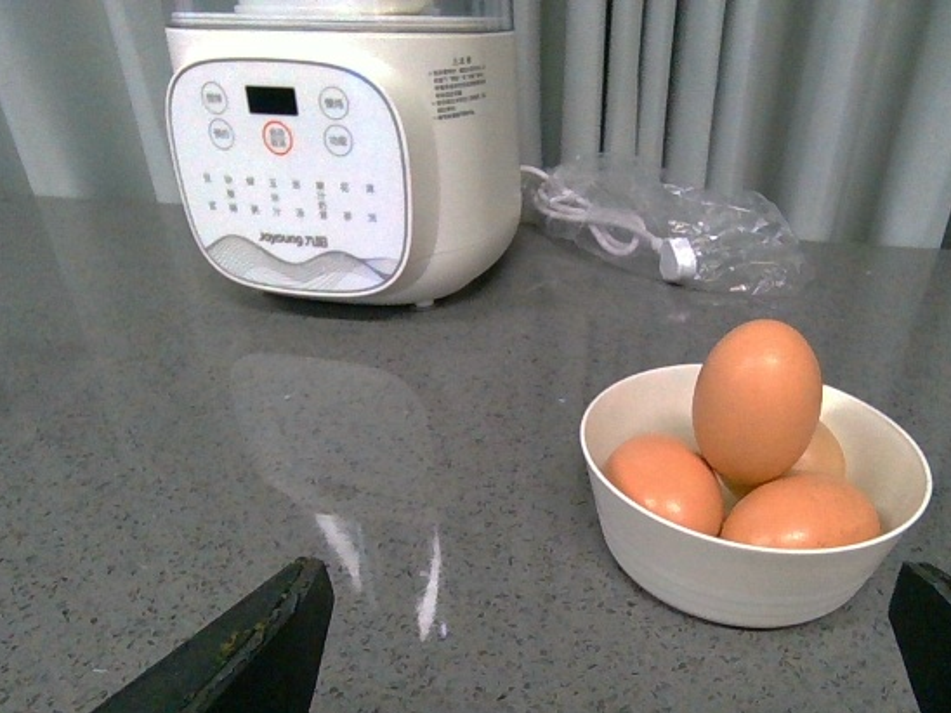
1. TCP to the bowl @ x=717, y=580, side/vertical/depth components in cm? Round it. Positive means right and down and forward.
[+5, +8, +8]
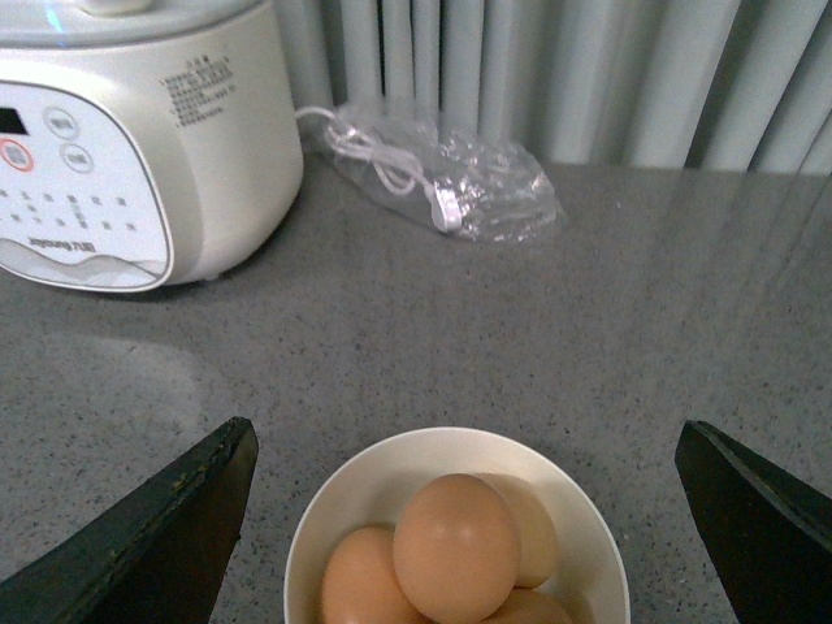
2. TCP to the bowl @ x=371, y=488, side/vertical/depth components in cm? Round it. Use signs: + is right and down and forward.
[-3, +10, +8]
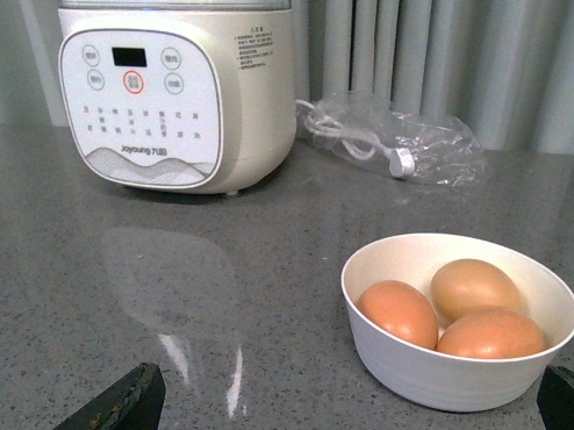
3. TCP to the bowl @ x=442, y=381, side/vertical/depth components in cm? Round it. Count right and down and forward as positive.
[+5, +8, +8]
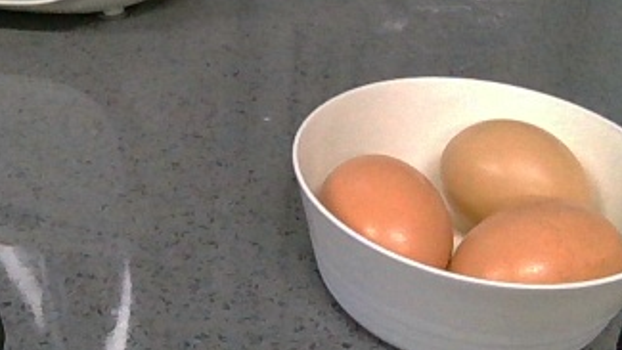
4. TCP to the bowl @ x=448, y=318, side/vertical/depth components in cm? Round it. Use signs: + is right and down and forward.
[+5, +7, +8]
